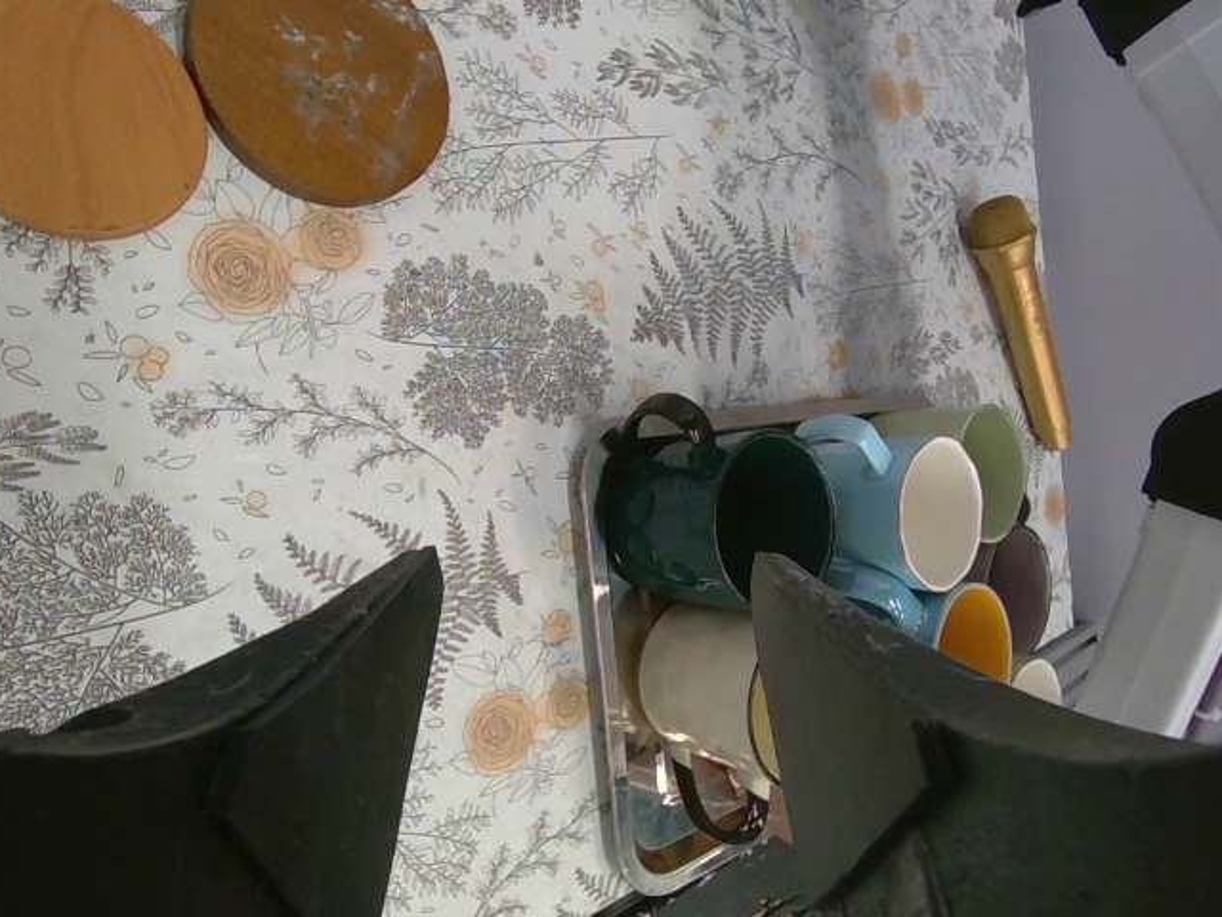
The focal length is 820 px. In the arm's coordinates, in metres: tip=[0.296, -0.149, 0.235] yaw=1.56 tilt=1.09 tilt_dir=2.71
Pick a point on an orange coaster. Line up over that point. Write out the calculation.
Orange coaster: at (50, 104)
Going straight down, the gripper lands at: (245, 545)
Offset right in the picture ≈ -0.074 m
Offset up in the picture ≈ 0.153 m
Picture right, in the arm's axes = (cos(yaw), sin(yaw)) = (cos(1.56), sin(1.56)) = (0.011, 1.000)
Picture up, in the arm's axes = (-sin(yaw), cos(yaw)) = (-1.000, 0.011)
Move = offset right × picture right + offset up × picture up = -0.074 × (0.011, 1.000) + 0.153 × (-1.000, 0.011) = (-0.154, -0.072) m
Goal = tip + move = (0.296, -0.149) + (-0.154, -0.072) = (0.142, -0.221) m
Length of the move = √((-0.154)² + (-0.072)²) = 0.170 m
Lined up before moving (within 0.02 m)? 0.170 ≥ 0.02, so no
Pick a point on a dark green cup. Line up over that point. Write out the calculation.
Dark green cup: at (715, 497)
Going straight down, the gripper lands at: (245, 545)
Offset right in the picture ≈ 0.179 m
Offset up in the picture ≈ 0.021 m
Picture right, in the arm's axes = (cos(yaw), sin(yaw)) = (cos(1.56), sin(1.56)) = (0.011, 1.000)
Picture up, in the arm's axes = (-sin(yaw), cos(yaw)) = (-1.000, 0.011)
Move = offset right × picture right + offset up × picture up = 0.179 × (0.011, 1.000) + 0.021 × (-1.000, 0.011) = (-0.019, 0.179) m
Goal = tip + move = (0.296, -0.149) + (-0.019, 0.179) = (0.277, 0.030) m
Length of the move = √((-0.019)² + 0.179²) = 0.180 m
Lined up before moving (within 0.02 m)? 0.180 ≥ 0.02, so no
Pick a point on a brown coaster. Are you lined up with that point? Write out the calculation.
Brown coaster: at (321, 77)
Going straight down, the gripper lands at: (245, 545)
Offset right in the picture ≈ 0.018 m
Offset up in the picture ≈ 0.192 m
Picture right, in the arm's axes = (cos(yaw), sin(yaw)) = (cos(1.56), sin(1.56)) = (0.011, 1.000)
Picture up, in the arm's axes = (-sin(yaw), cos(yaw)) = (-1.000, 0.011)
Move = offset right × picture right + offset up × picture up = 0.018 × (0.011, 1.000) + 0.192 × (-1.000, 0.011) = (-0.192, 0.020) m
Goal = tip + move = (0.296, -0.149) + (-0.192, 0.020) = (0.104, -0.129) m
Length of the move = √((-0.192)² + 0.020²) = 0.193 m
Lined up (within 0.02 m)? 0.193 ≥ 0.02, so no
